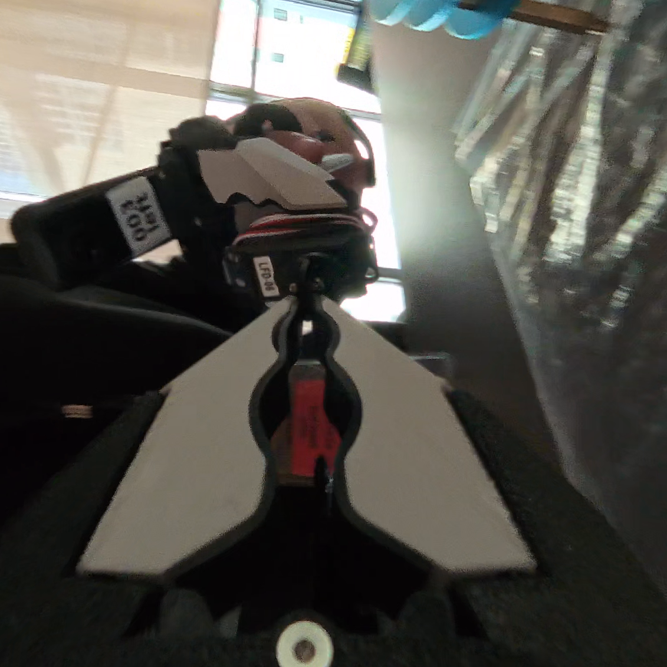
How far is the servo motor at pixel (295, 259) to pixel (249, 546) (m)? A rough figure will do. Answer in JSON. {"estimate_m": 0.10}
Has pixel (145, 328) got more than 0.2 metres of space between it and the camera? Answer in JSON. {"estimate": true}
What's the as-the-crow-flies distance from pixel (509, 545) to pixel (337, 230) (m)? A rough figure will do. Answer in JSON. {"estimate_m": 0.12}
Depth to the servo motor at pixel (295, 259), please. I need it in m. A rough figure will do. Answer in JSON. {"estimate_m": 0.15}
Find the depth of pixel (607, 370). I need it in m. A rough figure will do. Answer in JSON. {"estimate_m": 0.15}
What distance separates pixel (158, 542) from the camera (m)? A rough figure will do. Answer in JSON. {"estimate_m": 0.06}
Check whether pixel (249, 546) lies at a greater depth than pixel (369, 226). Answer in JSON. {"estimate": false}
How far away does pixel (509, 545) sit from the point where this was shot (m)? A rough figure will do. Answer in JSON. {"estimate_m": 0.07}
